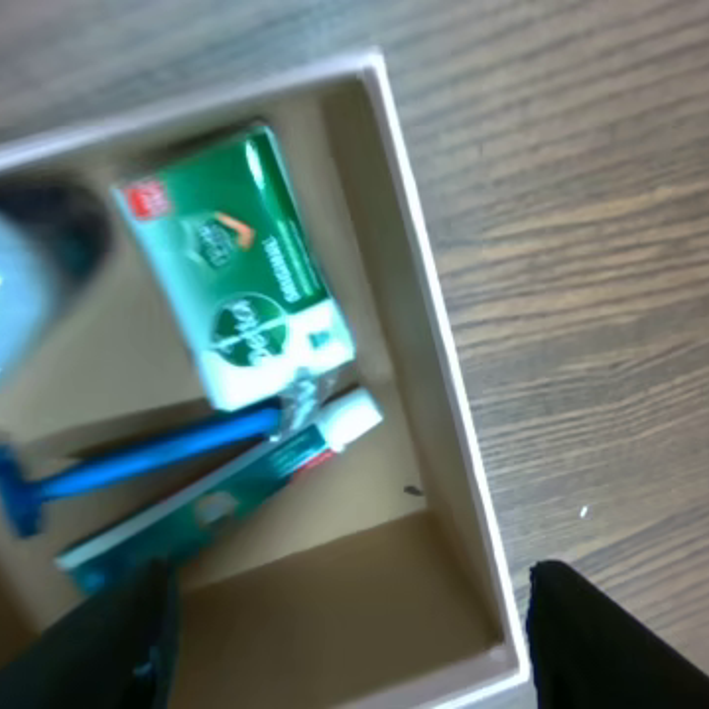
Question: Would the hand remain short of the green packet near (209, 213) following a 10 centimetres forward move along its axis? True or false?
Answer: true

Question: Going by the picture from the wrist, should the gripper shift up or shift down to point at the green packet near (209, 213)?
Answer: up

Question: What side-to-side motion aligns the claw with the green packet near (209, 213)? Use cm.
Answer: 5.0 to the left

